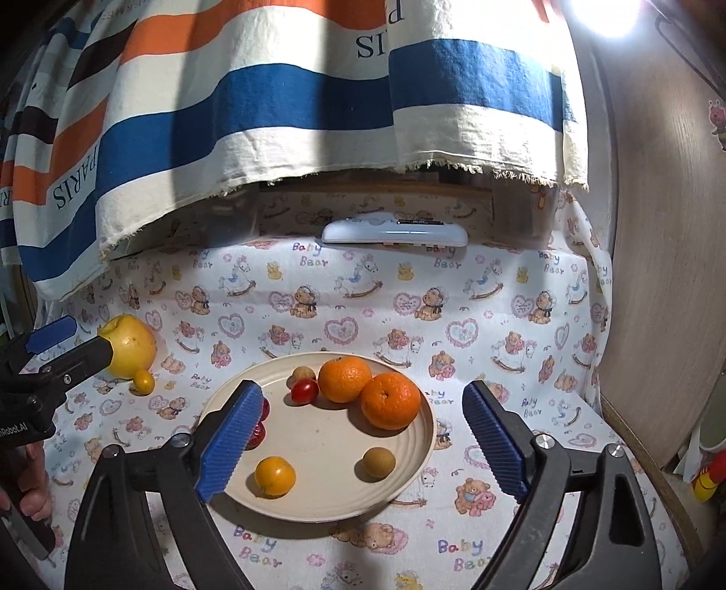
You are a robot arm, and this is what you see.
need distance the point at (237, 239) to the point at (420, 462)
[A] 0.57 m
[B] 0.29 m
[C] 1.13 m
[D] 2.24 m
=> B
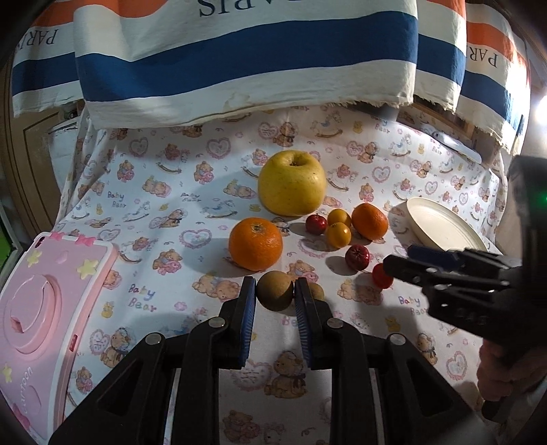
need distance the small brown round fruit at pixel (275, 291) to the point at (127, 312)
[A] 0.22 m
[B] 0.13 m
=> B
